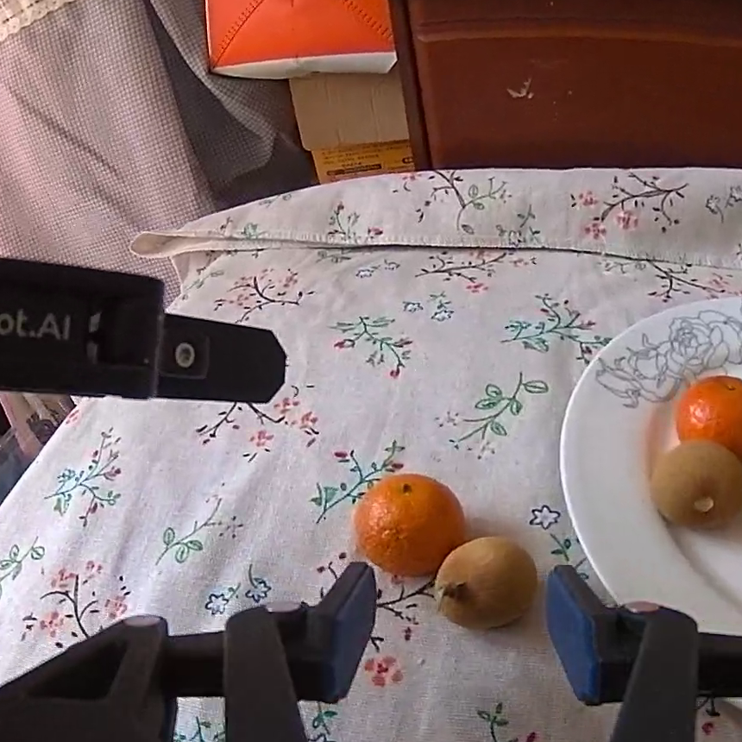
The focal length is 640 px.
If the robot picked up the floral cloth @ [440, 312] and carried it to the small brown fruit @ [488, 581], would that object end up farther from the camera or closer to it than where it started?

closer

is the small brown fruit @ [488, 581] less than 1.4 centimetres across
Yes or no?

no

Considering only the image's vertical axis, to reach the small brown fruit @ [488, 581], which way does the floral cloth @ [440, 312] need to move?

down

